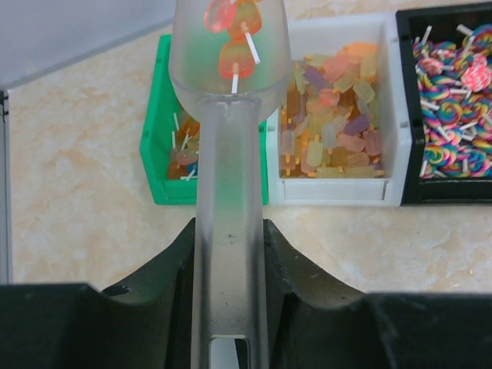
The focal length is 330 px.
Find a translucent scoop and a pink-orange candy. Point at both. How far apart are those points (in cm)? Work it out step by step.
Translucent scoop: at (230, 67), depth ~ 14.1 cm
Pink-orange candy: at (352, 142), depth ~ 34.0 cm
Difference across the image ~ 12.4 cm
Depth difference = 34.0 - 14.1 = 19.9 cm
Total distance = sqrt(difference across the image**2 + depth difference**2) = sqrt(12.4**2 + 19.9**2) = 23.4 cm
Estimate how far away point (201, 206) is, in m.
0.13
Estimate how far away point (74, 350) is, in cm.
3.2
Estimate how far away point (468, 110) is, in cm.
31.5
